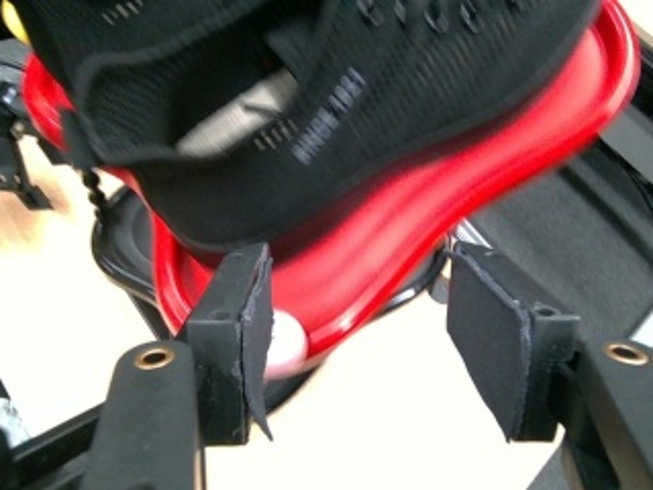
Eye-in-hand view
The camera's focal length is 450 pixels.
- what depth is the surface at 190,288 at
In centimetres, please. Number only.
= 24.1
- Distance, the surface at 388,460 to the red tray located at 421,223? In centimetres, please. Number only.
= 39.4
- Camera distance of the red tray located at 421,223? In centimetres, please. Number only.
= 23.0
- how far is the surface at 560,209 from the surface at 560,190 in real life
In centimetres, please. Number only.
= 9.3
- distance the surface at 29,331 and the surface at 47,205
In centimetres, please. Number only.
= 14.5
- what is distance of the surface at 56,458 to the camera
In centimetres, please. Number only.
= 6.0
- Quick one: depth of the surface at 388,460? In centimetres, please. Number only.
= 52.1
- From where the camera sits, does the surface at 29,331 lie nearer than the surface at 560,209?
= Yes
